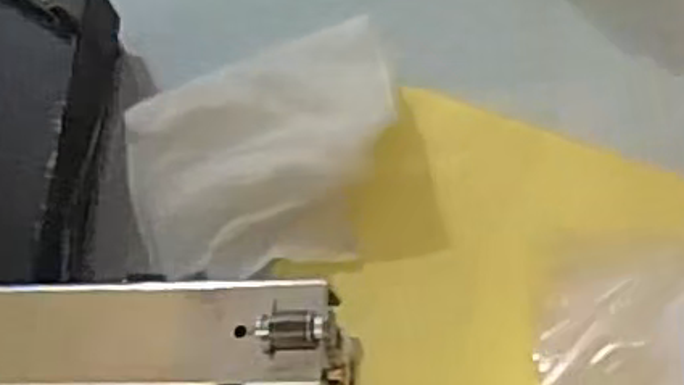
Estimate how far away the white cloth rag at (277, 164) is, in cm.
35.3
